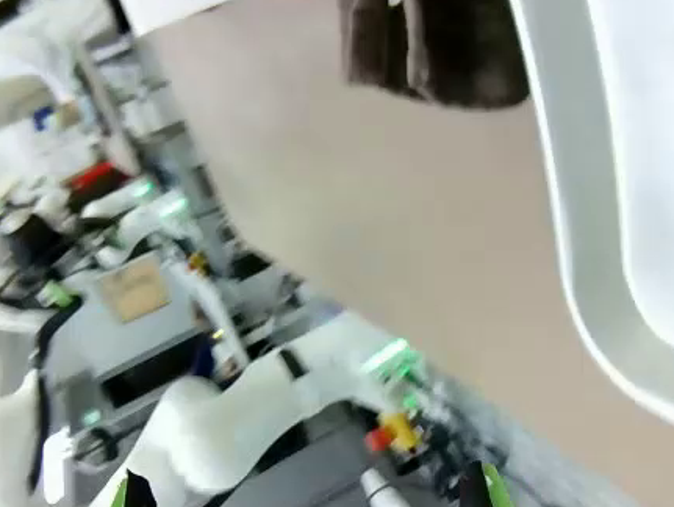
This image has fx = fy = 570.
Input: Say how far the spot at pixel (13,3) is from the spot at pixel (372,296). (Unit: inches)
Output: About 221.9 in.
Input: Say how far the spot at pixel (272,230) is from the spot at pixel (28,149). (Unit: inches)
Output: About 195.9 in.
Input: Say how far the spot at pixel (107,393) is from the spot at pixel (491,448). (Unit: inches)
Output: About 204.4 in.
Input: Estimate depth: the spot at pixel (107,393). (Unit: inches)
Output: About 203.5 in.
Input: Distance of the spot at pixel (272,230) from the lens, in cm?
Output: About 72.4 cm.
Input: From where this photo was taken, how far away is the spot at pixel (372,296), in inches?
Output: About 20.6 in.
